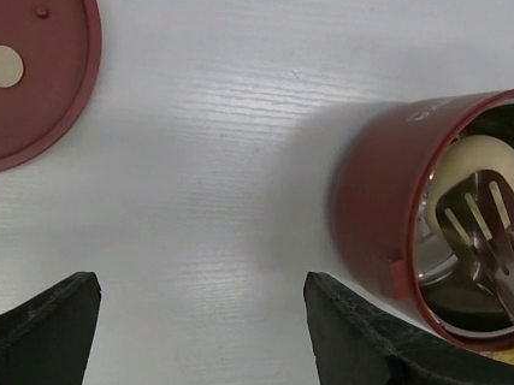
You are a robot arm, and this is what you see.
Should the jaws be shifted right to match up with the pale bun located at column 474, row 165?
yes
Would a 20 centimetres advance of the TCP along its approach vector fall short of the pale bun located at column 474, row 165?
no
